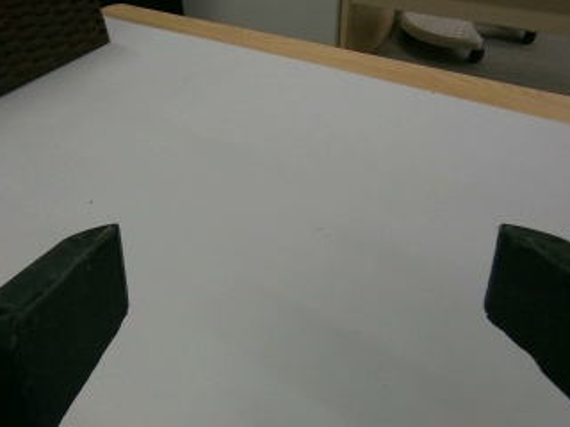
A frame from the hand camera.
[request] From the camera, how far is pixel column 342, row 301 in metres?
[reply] about 0.230 m
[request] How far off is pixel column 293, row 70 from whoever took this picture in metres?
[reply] about 0.437 m
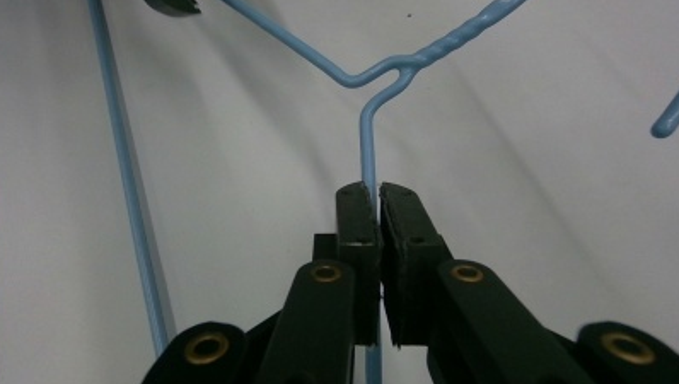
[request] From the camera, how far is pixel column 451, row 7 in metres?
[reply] about 0.201 m
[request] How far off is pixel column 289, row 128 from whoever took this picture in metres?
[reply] about 0.166 m
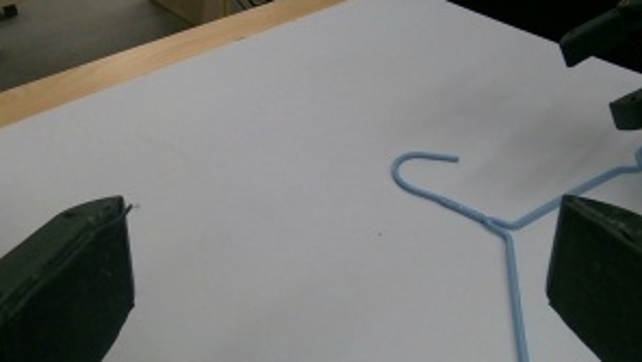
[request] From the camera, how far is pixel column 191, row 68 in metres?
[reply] about 0.471 m
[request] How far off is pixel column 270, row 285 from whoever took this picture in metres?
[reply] about 0.288 m
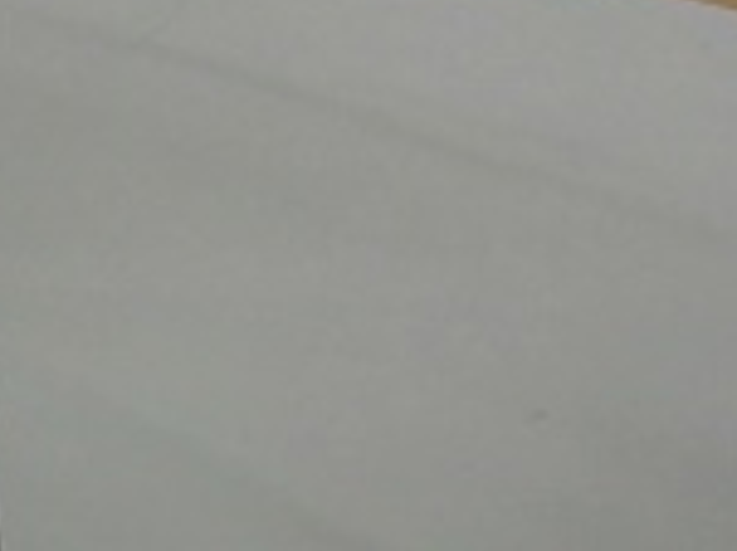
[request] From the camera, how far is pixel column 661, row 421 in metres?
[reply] about 0.263 m
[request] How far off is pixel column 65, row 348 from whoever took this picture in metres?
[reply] about 0.297 m
